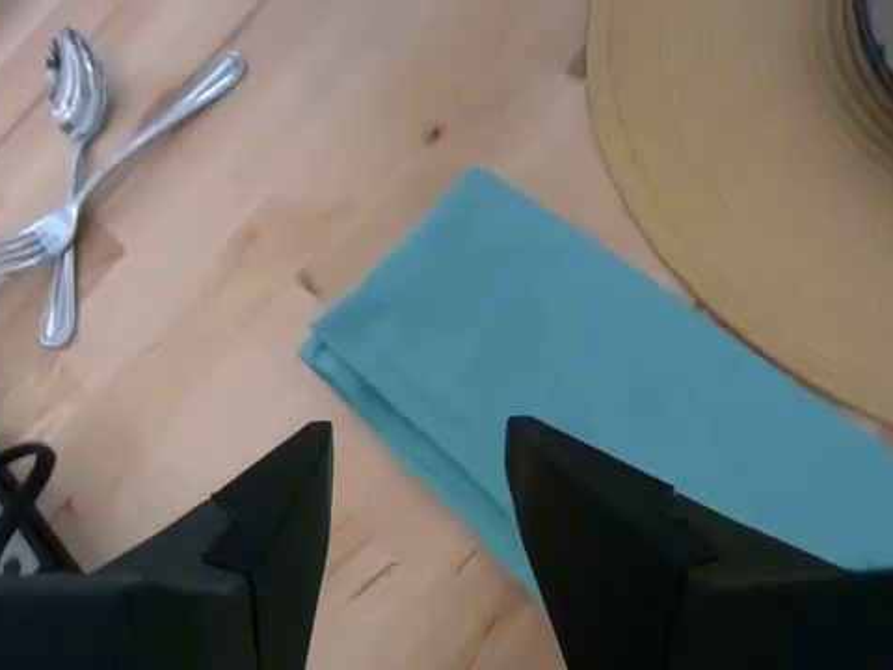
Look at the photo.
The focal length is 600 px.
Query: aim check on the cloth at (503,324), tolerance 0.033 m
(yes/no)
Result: no
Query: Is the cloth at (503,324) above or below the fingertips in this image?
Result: above
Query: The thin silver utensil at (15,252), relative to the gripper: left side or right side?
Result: left
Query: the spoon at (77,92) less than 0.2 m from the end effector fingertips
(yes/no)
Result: no
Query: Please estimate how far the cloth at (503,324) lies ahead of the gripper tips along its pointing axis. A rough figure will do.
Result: 14 cm
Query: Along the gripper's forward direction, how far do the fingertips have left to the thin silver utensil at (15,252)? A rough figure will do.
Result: 23 cm
